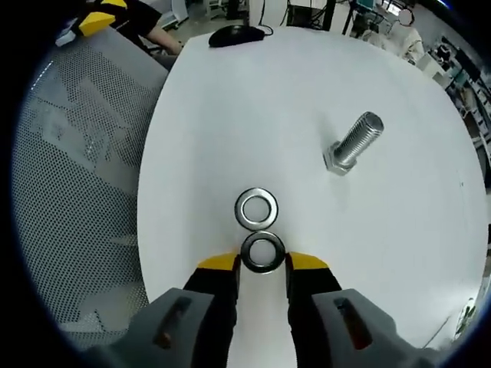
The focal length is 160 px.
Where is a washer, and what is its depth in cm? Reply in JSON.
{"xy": [255, 192], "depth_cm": 14.0}
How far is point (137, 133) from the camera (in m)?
0.182
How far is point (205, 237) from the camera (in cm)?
13.1
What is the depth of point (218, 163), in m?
0.151
